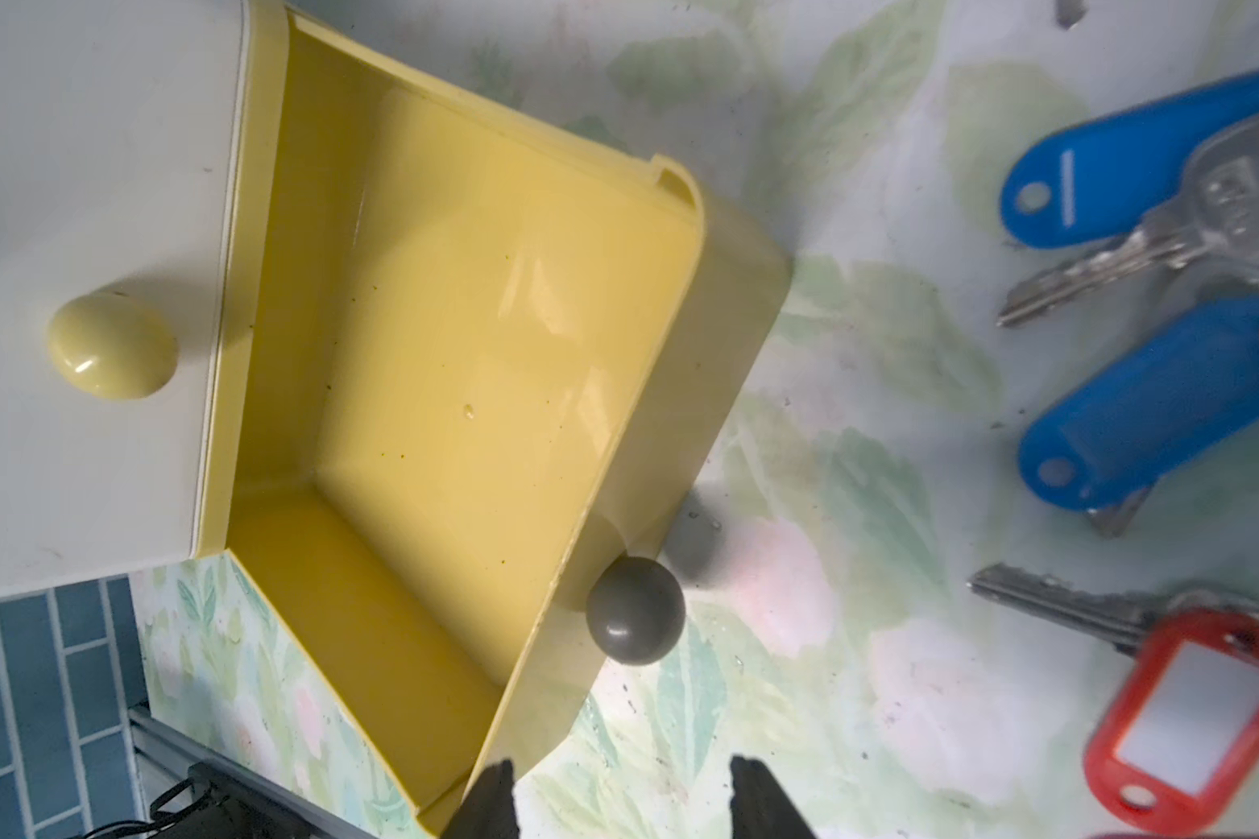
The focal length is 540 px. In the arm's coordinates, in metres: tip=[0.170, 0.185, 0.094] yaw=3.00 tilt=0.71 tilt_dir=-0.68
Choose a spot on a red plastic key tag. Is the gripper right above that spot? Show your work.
Red plastic key tag: at (1215, 687)
Going straight down, the gripper lands at: (779, 627)
Offset right in the image ≈ 0.090 m
Offset up in the image ≈ 0.010 m, after correcting for the viewing angle (in raw pixels, the point is below the landing spot)
Image right, in the arm's axes = (cos(yaw), sin(yaw)) = (cos(3.00), sin(3.00)) = (-0.990, 0.141)
Image up, in the arm's axes = (-sin(yaw), cos(yaw)) = (-0.141, -0.990)
Move = offset right * image right + offset up * image up = 0.090 * (-0.990, 0.141) + 0.010 * (-0.141, -0.990) = (-0.091, 0.003) m
Target = tip + move = (0.170, 0.185) + (-0.091, 0.003) = (0.079, 0.188) m
Length of the move = sqrt((-0.091)^2 + 0.003^2) = 0.091 m
Lined up (within 0.02 m)? 0.091 >= 0.02, so no
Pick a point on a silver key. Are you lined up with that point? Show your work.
Silver key: at (1237, 213)
Going straight down, the gripper lands at: (779, 627)
Offset right in the image ≈ 0.083 m
Offset up in the image ≈ 0.096 m
Image right, in the arm's axes = (cos(yaw), sin(yaw)) = (cos(3.00), sin(3.00)) = (-0.990, 0.141)
Image up, in the arm's axes = (-sin(yaw), cos(yaw)) = (-0.141, -0.990)
Move = offset right * image right + offset up * image up = 0.083 * (-0.990, 0.141) + 0.096 * (-0.141, -0.990) = (-0.096, -0.083) m
Target = tip + move = (0.170, 0.185) + (-0.096, -0.083) = (0.074, 0.102) m
Length of the move = sqrt((-0.096)^2 + (-0.083)^2) = 0.127 m
Lined up (within 0.02 m)? 0.127 >= 0.02, so no
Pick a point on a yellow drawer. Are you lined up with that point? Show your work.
Yellow drawer: at (501, 304)
Going straight down, the gripper lands at: (779, 627)
Offset right in the image ≈ -0.110 m
Offset up in the image ≈ 0.096 m
Image right, in the arm's axes = (cos(yaw), sin(yaw)) = (cos(3.00), sin(3.00)) = (-0.990, 0.141)
Image up, in the arm's axes = (-sin(yaw), cos(yaw)) = (-0.141, -0.990)
Move = offset right * image right + offset up * image up = -0.110 * (-0.990, 0.141) + 0.096 * (-0.141, -0.990) = (0.095, -0.111) m
Target = tip + move = (0.170, 0.185) + (0.095, -0.111) = (0.265, 0.074) m
Length of the move = sqrt(0.095^2 + (-0.111)^2) = 0.146 m
Lined up (within 0.02 m)? 0.146 >= 0.02, so no
